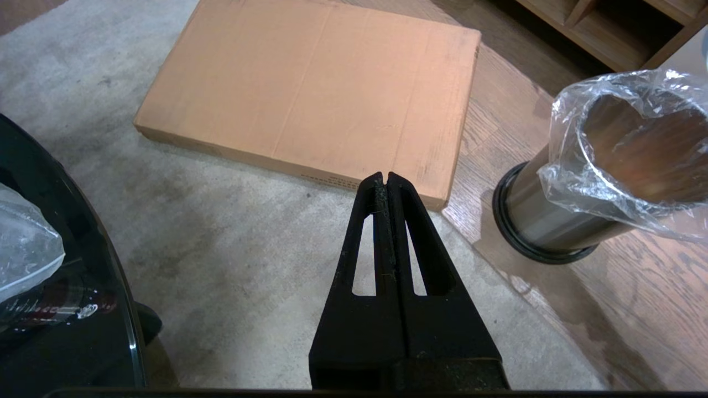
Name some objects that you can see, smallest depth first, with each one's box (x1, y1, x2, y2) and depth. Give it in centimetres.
1. clear plastic bag: [0, 184, 65, 302]; 30.8 cm
2. clear plastic bag: [538, 70, 708, 242]; 58.1 cm
3. gray rug: [0, 0, 602, 389]; 75.2 cm
4. wooden shelf: [517, 0, 653, 71]; 76.0 cm
5. cardboard box: [134, 0, 480, 210]; 80.9 cm

